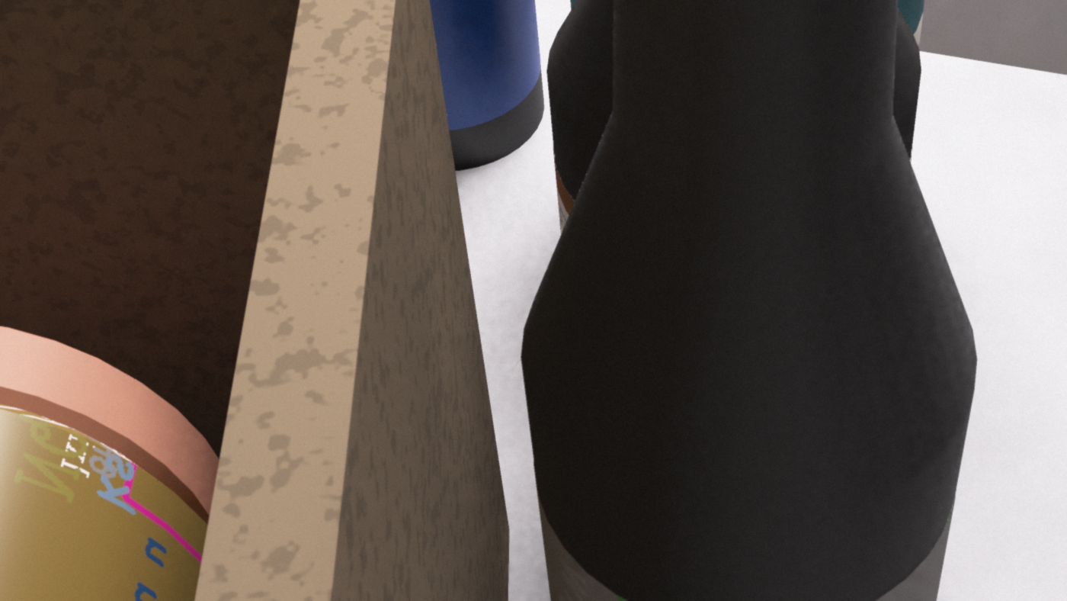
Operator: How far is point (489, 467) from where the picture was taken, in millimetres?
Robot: About 325 millimeters from the camera.
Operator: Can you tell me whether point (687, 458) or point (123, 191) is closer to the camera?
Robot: Point (687, 458) is closer.
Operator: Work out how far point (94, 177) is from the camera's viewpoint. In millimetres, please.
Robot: I'd say 271 millimeters.
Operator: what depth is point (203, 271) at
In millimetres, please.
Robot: That's 287 millimeters.
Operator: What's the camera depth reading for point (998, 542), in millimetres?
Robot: I'd estimate 354 millimeters.
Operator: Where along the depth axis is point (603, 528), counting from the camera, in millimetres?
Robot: It's roughly 208 millimeters from the lens.
